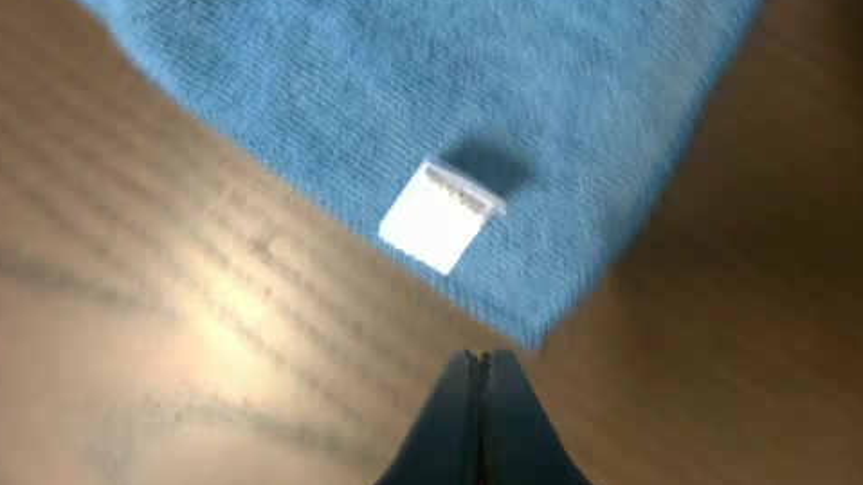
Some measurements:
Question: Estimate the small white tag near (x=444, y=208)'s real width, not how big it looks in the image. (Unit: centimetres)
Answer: 2.2 centimetres

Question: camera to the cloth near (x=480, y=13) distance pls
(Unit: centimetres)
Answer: 15.0 centimetres

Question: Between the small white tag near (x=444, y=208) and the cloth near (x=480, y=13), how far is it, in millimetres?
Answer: 51 millimetres

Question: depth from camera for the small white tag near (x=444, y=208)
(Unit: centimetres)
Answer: 14.8 centimetres

